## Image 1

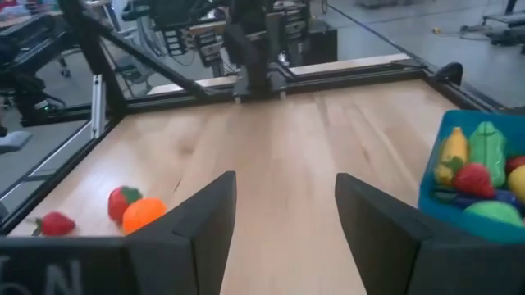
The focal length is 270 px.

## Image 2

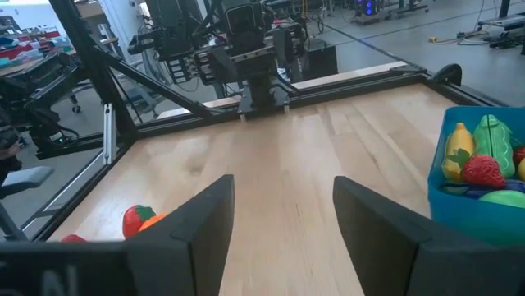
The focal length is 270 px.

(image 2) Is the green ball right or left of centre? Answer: right
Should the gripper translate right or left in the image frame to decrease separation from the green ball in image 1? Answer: right
